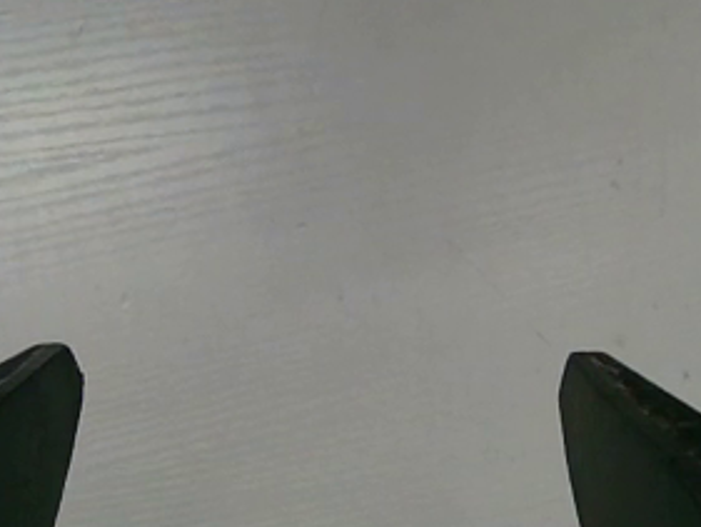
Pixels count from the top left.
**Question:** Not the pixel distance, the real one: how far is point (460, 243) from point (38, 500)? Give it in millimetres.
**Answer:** 205 mm.

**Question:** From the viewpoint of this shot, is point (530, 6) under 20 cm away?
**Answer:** No.

